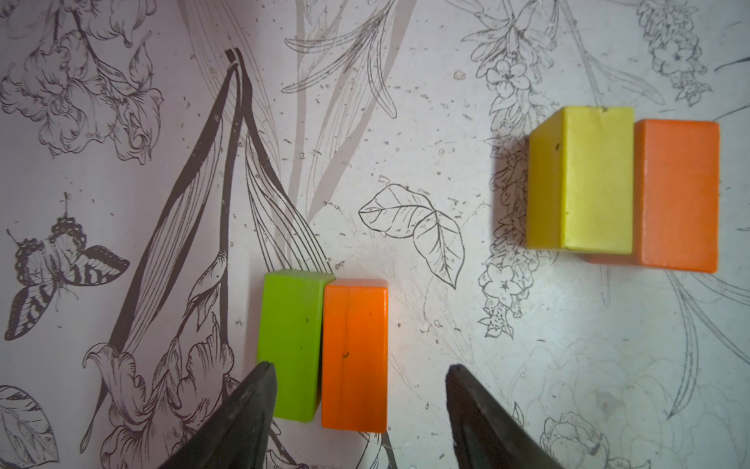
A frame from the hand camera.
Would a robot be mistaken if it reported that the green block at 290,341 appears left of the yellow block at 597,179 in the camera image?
no
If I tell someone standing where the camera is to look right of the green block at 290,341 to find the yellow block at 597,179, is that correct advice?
yes
